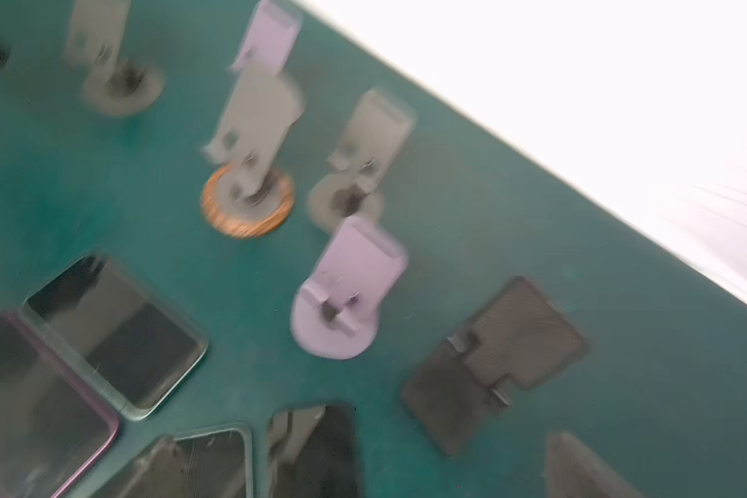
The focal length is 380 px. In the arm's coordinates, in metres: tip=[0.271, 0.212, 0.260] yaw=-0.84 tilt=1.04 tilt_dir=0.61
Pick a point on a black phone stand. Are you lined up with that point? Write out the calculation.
Black phone stand: pixel (496, 364)
Spot straight below the gripper: (295, 483)
Gap right in the picture ≈ 0.152 m
Gap up in the picture ≈ 0.077 m
Picture right, in the arm's axes = (cos(yaw), sin(yaw)) = (cos(-0.84), sin(-0.84)) = (0.667, -0.745)
Picture up, in the arm's axes = (-sin(yaw), cos(yaw)) = (0.745, 0.667)
Move = gap right · picture right + gap up · picture up = 0.152 · (0.667, -0.745) + 0.077 · (0.745, 0.667) = (0.159, -0.062) m
Target = tip + move = (0.271, 0.212) + (0.159, -0.062) = (0.430, 0.150) m
Length of the move = √(0.159² + (-0.062)²) = 0.171 m
Lined up (within 0.02 m)? 0.171 ≥ 0.02, so no
